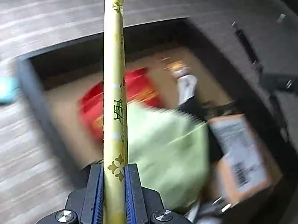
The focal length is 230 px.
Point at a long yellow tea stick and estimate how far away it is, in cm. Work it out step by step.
Position in the image: (115, 119)
Endpoints: (103, 160), (128, 160)
Span in the image = 128 - 103 = 25 px
Real span ≈ 1.3 cm
Depth = focal length · real span / span in the image = 230 · 1.3 / 25 = 12.0 cm
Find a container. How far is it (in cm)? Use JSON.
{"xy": [35, 96], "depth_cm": 22.7}
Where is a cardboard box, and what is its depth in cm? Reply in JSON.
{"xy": [242, 156], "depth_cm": 25.3}
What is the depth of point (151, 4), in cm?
48.0
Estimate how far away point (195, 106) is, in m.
0.247
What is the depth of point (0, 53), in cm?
30.1
